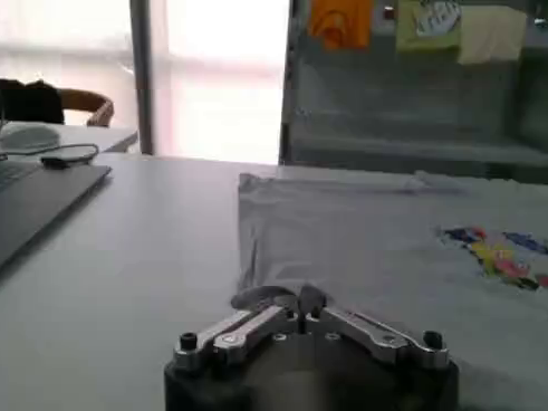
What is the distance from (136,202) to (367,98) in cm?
124.0

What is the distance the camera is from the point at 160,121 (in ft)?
6.015

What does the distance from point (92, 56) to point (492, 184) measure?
1.803m

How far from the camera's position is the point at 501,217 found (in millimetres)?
536

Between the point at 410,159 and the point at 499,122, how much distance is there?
39.8 cm

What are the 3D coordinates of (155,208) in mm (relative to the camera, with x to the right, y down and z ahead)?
(-158, 4, 492)

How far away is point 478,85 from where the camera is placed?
1.482 meters

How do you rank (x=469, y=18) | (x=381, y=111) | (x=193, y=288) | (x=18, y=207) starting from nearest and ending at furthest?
(x=193, y=288) < (x=18, y=207) < (x=469, y=18) < (x=381, y=111)

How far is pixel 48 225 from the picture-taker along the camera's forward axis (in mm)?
412

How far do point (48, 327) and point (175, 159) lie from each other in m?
0.460

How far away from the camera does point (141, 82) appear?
1.760 m

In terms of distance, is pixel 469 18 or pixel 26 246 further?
pixel 469 18

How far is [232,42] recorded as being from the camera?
1655 mm

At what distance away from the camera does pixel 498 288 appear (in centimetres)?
36.2

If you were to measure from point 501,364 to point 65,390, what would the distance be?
303 mm

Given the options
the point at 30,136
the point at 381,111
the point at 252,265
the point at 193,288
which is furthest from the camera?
the point at 381,111

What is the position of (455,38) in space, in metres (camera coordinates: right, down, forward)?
(0.537, -0.493, 1.082)

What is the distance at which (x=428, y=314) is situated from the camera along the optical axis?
319 millimetres

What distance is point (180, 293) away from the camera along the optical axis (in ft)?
1.075

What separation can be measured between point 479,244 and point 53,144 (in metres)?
0.766

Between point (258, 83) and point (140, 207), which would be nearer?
point (140, 207)

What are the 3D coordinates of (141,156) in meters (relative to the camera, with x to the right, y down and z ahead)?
(-0.252, -0.092, 0.700)

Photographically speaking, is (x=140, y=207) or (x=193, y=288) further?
(x=140, y=207)
